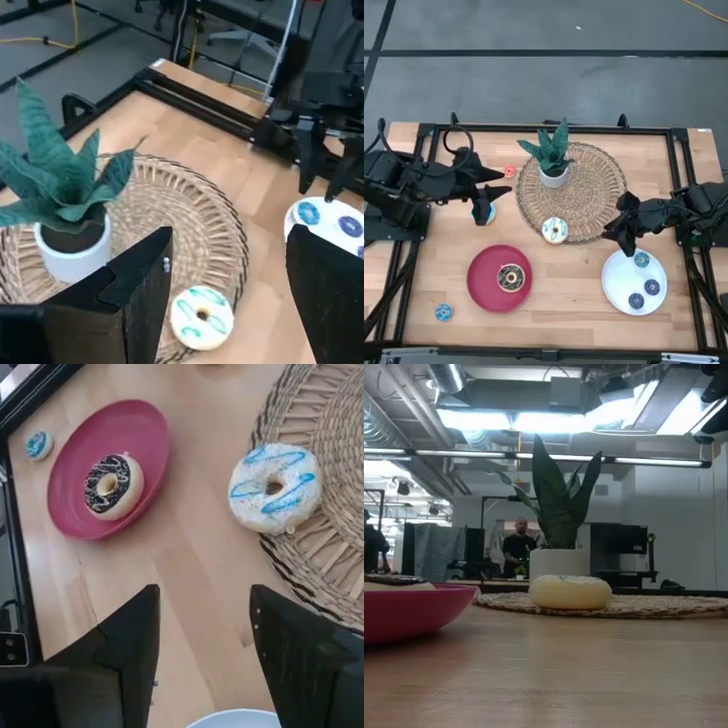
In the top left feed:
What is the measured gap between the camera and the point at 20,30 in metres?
2.746

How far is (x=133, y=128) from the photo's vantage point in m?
0.711

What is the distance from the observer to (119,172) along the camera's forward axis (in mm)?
376

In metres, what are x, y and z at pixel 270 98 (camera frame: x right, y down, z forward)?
(0.237, -0.223, 0.870)

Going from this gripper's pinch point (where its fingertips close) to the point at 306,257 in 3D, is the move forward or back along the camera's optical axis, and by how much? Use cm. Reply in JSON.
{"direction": "back", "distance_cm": 2.9}

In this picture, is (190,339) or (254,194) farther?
(254,194)

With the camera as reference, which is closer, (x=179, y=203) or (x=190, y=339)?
(x=190, y=339)

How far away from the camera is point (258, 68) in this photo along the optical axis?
2.808 m

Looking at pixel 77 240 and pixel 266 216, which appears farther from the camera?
pixel 266 216

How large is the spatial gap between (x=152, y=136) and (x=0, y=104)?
1.795m

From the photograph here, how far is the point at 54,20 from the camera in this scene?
2.951m

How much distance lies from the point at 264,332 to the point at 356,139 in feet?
0.952

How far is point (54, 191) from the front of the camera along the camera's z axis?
1.188 ft

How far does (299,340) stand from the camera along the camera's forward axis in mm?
455

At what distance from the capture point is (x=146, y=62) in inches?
106.57

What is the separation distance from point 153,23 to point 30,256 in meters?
3.202

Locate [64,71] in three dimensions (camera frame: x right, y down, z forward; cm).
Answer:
(-86.9, -81.8, 244.0)

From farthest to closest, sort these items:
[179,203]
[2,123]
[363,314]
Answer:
1. [2,123]
2. [179,203]
3. [363,314]

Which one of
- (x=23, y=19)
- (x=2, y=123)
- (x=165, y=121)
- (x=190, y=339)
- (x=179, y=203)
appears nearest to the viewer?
(x=190, y=339)

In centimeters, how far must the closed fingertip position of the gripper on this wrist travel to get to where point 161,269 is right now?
2.9

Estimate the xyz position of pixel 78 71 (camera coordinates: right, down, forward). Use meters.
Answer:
(-0.774, -0.828, 2.469)

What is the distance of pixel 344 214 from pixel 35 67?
2.445m

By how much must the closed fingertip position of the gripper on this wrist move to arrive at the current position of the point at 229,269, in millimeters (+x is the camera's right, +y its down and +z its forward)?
(61, 117, 400)

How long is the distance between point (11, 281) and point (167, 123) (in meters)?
0.446

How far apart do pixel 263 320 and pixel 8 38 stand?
2971 mm

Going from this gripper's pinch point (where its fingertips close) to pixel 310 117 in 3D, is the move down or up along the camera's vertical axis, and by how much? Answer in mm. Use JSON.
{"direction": "up", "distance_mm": 98}

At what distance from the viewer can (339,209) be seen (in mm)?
615
